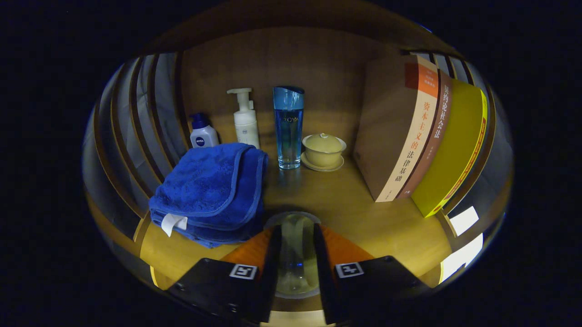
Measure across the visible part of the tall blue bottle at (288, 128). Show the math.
True size ≈ 5.0 cm
Opposite edges: (275, 128), (302, 128)
Size in pixels = 302 - 275 = 27 px
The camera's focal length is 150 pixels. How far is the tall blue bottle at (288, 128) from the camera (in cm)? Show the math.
Depth = focal length · true size / size in pixels = 150 · 5.0 / 27 = 27.8 cm
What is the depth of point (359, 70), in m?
0.230
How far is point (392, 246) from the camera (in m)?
0.152
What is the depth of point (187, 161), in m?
0.201
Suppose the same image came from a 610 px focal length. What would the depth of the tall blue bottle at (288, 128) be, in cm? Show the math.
Depth = focal length · true size / size in pixels = 610 · 5.0 / 27 = 113.0 cm
